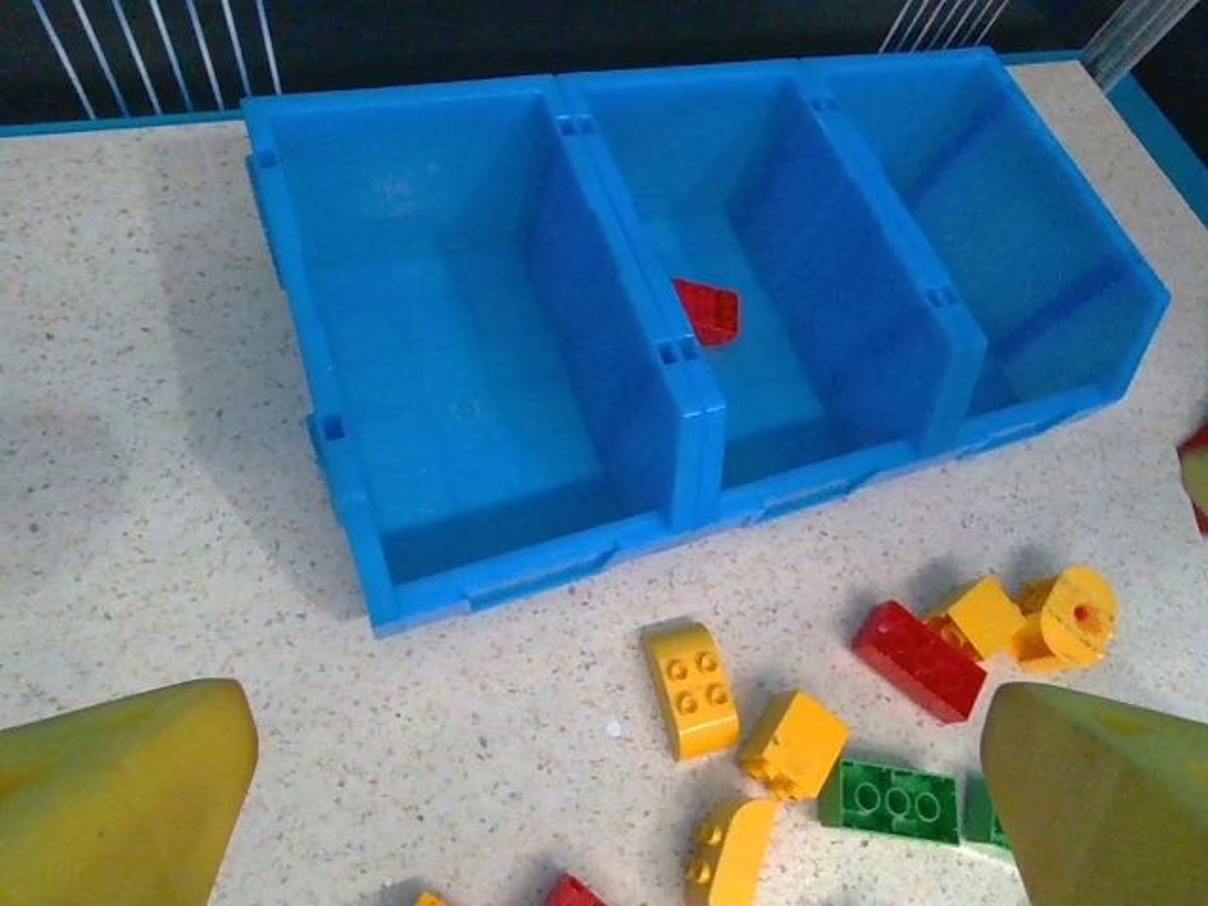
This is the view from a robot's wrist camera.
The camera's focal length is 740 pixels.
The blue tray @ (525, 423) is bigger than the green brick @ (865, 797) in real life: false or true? True.
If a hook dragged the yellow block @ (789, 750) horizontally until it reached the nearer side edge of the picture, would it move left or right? Right.
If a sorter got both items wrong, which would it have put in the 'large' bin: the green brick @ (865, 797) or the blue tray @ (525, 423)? The green brick.
